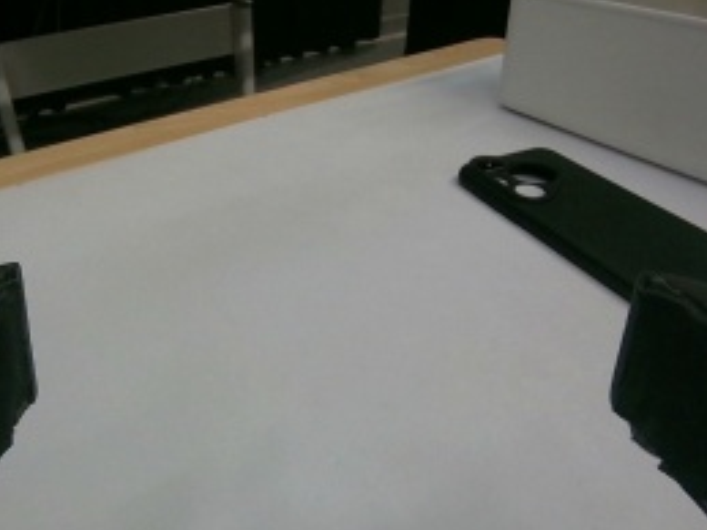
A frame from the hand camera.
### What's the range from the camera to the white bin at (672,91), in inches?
15.9 inches

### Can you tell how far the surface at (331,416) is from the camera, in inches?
9.4 inches

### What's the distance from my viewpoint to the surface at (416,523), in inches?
8.1 inches

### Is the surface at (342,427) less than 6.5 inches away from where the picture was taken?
no

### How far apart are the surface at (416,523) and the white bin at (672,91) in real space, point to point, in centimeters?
33.3 centimeters

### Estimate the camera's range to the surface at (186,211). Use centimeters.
35.7 centimeters

